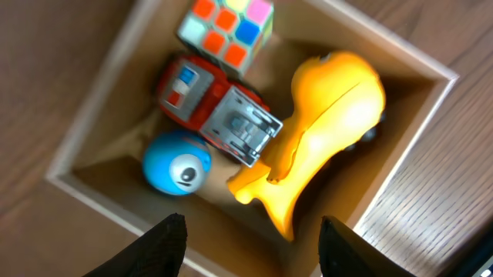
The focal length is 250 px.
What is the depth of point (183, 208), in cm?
21.8
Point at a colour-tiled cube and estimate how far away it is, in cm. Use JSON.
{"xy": [225, 29], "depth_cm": 18.9}
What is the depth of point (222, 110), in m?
0.172
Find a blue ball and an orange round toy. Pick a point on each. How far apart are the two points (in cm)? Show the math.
Blue ball: pixel (177, 156), depth ≈ 19.9 cm
Orange round toy: pixel (337, 93), depth ≈ 16.2 cm
Gap across the image ≈ 12.2 cm
Depth gap = 19.9 - 16.2 = 3.7 cm
Straight-line distance = sqrt(gap across the image^2 + depth gap^2) = sqrt(12.2^2 + 3.7^2) = 12.7 cm
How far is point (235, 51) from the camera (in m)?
0.191
